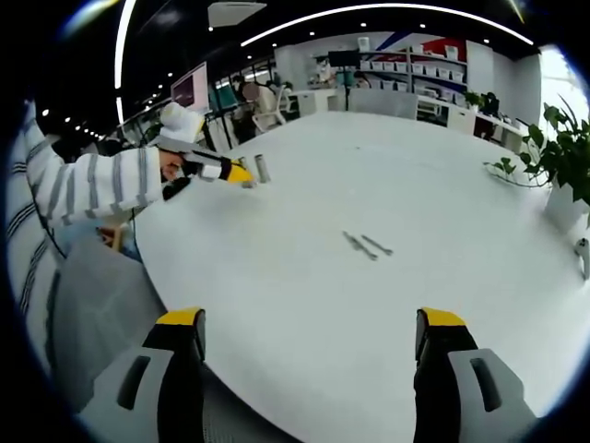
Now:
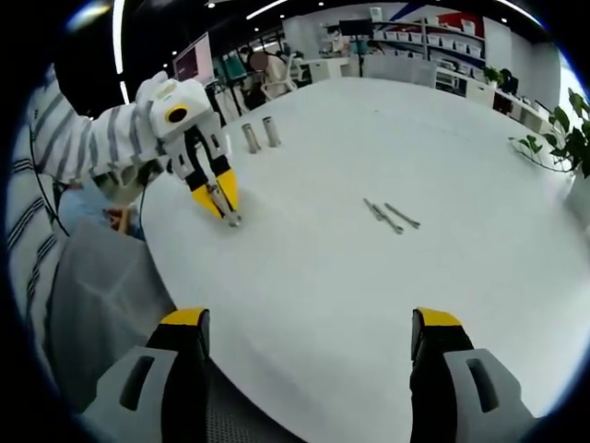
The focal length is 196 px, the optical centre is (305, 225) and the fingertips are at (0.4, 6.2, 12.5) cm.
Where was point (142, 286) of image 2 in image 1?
[139, 303]
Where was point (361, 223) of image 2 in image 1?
[340, 254]
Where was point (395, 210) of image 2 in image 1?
[371, 241]
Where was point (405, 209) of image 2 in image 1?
[379, 240]
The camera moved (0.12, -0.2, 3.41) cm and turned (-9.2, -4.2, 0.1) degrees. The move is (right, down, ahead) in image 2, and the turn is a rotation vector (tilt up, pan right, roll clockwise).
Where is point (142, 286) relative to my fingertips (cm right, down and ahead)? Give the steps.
Match in image 1: (139, 303)
Lens distortion: too large to triangulate
Estimated depth ≈ 20.6 cm
Right of the camera ≈ -24.4 cm
Down from the camera ≈ 9.2 cm
From the fingertips = (right, down, depth) - fingertips = (-24.4, 9.2, 20.6) - (0.4, 6.2, 12.5) = (-24.8, 3.0, 8.1) cm
Between the fingers? no
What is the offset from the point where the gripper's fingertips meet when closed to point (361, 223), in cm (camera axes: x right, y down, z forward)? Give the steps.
Match in image 1: (340, 254)
Lens distortion: small
With the camera's turn undone = (340, 254) rotated by (9.2, 4.2, -0.1) degrees = (355, 222)
Shift in x = 355 - 361 = -6 px, too small to triangulate
Estimated depth ≈ 21.7 cm
Right of the camera ≈ 6.4 cm
Down from the camera ≈ -0.2 cm
From the fingertips = (right, down, depth) - fingertips = (6.4, -0.2, 21.7) - (0.4, 6.2, 12.5) = (6.0, -6.4, 9.2) cm
Between the fingers? no
